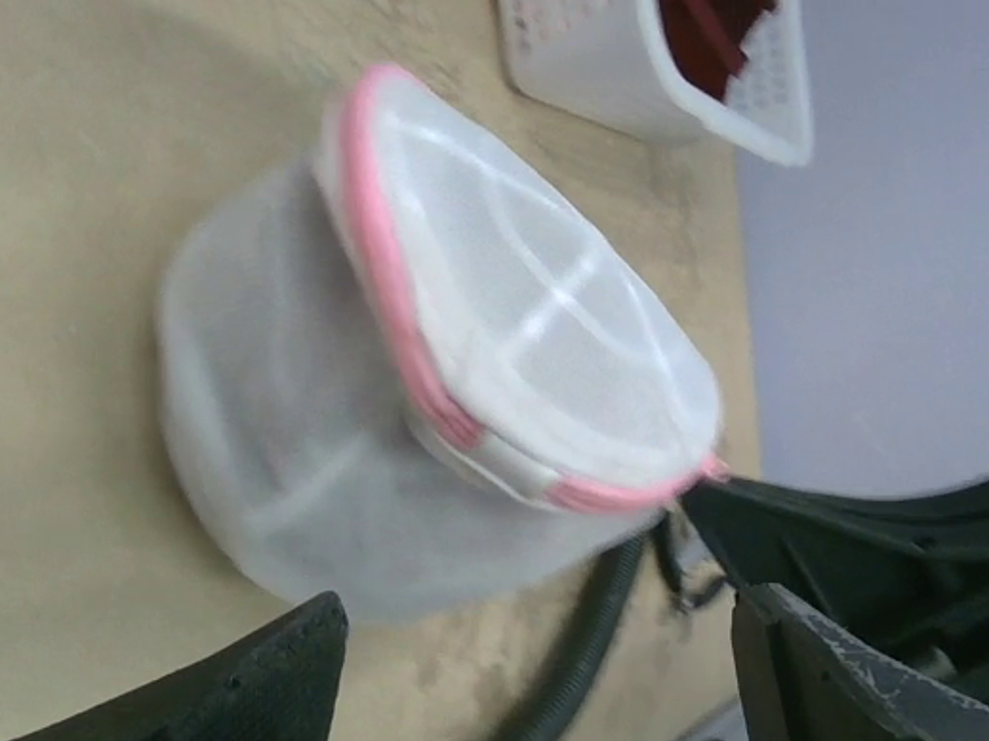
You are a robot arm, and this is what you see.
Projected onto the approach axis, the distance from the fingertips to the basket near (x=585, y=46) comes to 34 centimeters.
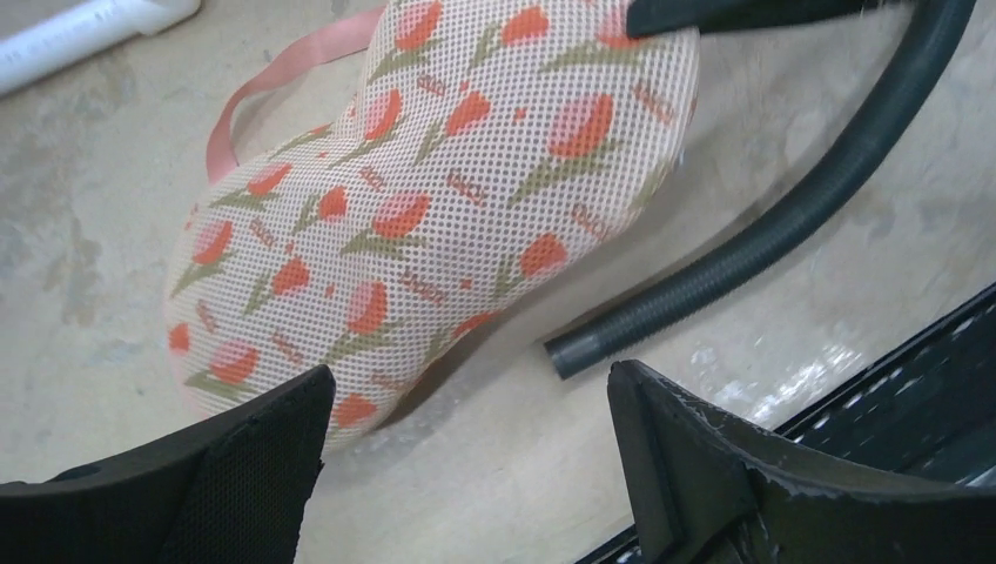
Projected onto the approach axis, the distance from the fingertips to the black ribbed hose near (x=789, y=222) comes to 12 centimeters.
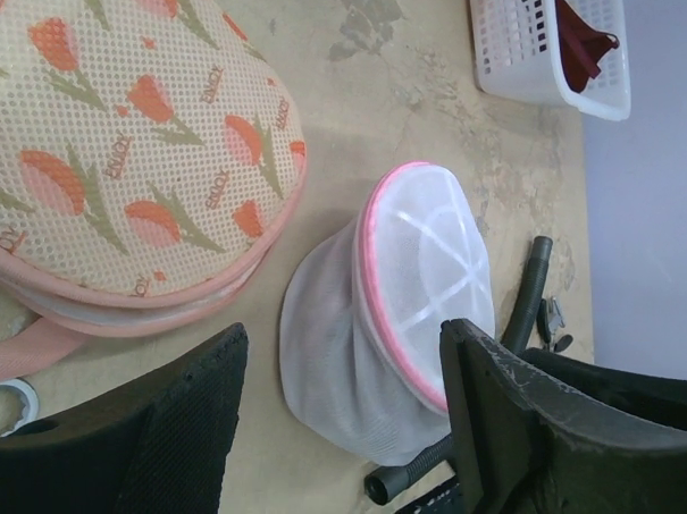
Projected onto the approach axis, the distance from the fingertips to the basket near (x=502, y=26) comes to 41 centimeters.
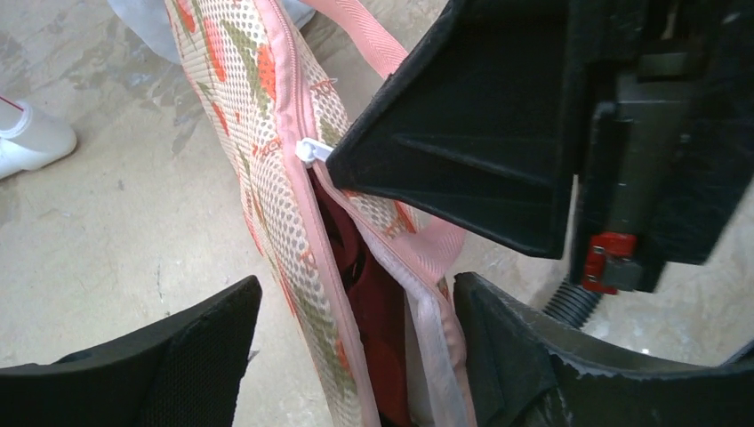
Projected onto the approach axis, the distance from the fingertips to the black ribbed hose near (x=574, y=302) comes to 4 centimeters.
